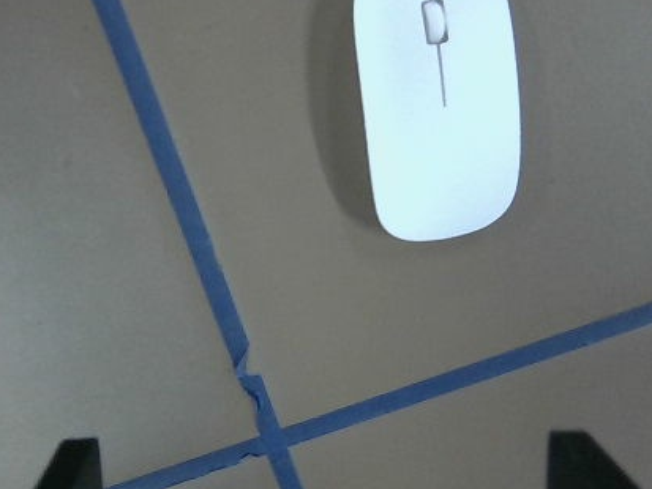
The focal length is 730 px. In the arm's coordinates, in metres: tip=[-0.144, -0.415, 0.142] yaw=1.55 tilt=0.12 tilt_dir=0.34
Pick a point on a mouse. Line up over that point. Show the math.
Mouse: at (431, 11)
Going straight down, the gripper lands at: (280, 255)
Gap right in the picture ≈ 0.053 m
Gap up in the picture ≈ 0.098 m
Picture right, in the arm's axes = (cos(yaw), sin(yaw)) = (cos(1.55), sin(1.55)) = (0.021, 1.000)
Picture up, in the arm's axes = (-sin(yaw), cos(yaw)) = (-1.000, 0.021)
Move = gap right · picture right + gap up · picture up = 0.053 · (0.021, 1.000) + 0.098 · (-1.000, 0.021) = (-0.097, 0.055) m
Goal = tip + move = (-0.144, -0.415) + (-0.097, 0.055) = (-0.241, -0.360) m
Length of the move = √((-0.097)² + 0.055²) = 0.112 m
Lined up already (within 0.02 m)? 0.112 ≥ 0.02, so no
